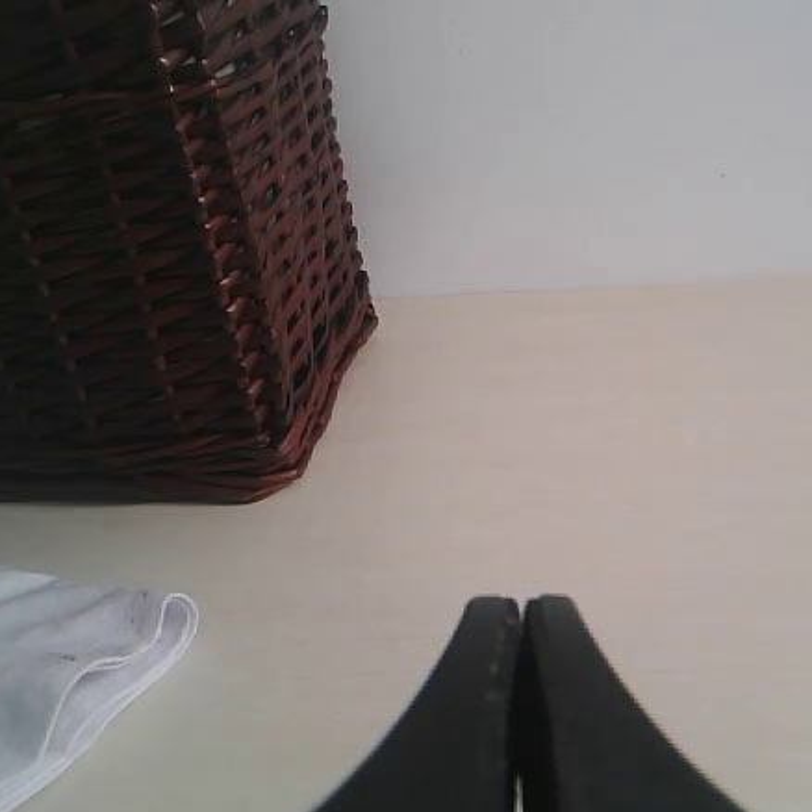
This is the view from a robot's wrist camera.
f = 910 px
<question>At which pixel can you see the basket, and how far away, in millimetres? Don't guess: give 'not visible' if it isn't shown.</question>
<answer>column 112, row 241, 416 mm</answer>
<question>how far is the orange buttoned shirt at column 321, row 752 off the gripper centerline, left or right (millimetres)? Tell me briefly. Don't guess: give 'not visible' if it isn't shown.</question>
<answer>not visible</answer>
